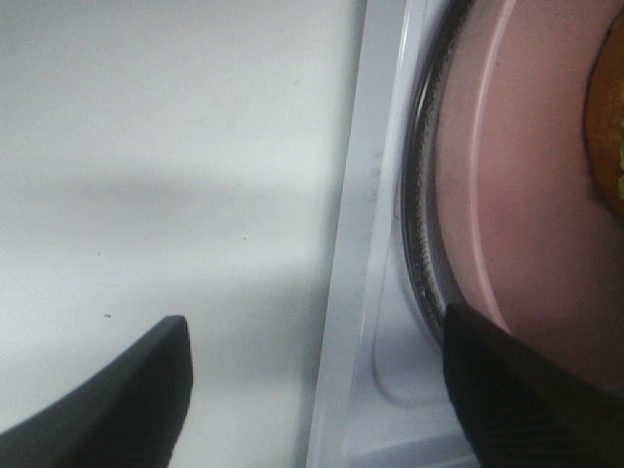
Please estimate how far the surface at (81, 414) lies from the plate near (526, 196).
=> That's roughly 18.5 centimeters.
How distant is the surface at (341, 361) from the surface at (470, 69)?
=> The distance is about 12.9 centimeters.
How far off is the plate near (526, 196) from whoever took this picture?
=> The plate near (526, 196) sits about 20.6 centimeters away.
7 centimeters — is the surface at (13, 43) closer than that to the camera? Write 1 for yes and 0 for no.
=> 0
